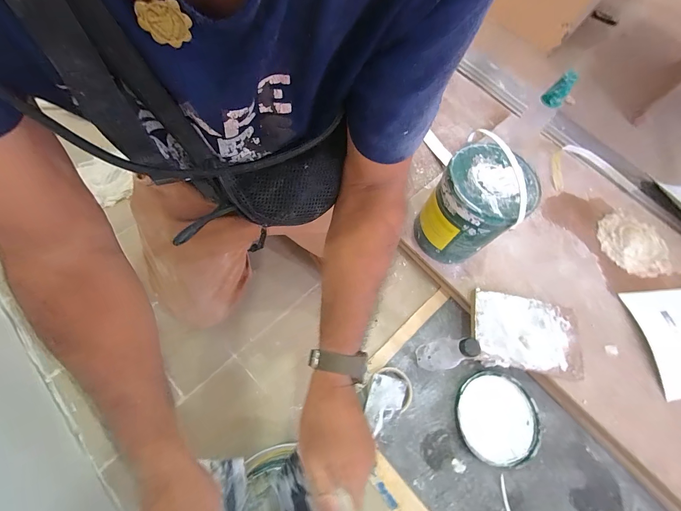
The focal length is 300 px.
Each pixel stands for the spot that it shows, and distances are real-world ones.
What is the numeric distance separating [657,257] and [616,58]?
1.168m

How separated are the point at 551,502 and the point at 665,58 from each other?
1.667 meters

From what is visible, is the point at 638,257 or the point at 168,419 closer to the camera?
the point at 168,419

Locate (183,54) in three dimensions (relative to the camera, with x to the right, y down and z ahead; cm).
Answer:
(-9.2, -11.8, 17.7)

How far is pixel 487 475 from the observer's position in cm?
57.2

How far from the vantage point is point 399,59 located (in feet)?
0.643

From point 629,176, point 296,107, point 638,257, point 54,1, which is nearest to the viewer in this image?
point 54,1

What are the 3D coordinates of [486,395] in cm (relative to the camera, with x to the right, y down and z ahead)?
(30.3, 29.0, 62.5)

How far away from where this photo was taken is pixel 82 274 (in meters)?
0.248

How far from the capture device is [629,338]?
658mm

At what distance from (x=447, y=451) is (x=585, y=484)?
0.273 m

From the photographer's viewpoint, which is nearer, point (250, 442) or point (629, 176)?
point (250, 442)

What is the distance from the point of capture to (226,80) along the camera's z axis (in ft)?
0.635

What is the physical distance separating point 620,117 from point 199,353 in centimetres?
161.8

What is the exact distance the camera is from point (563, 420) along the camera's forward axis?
0.619 metres

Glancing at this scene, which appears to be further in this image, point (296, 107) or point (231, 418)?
point (231, 418)

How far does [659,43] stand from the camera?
49.10 inches

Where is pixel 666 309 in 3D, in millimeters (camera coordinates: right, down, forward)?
(740, 123, 686)

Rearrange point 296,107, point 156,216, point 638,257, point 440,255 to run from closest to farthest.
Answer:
1. point 296,107
2. point 156,216
3. point 440,255
4. point 638,257

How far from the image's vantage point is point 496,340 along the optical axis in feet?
2.030

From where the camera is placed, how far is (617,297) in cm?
70.8

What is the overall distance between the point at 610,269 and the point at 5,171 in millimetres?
1045

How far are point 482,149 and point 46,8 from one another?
1.996 feet
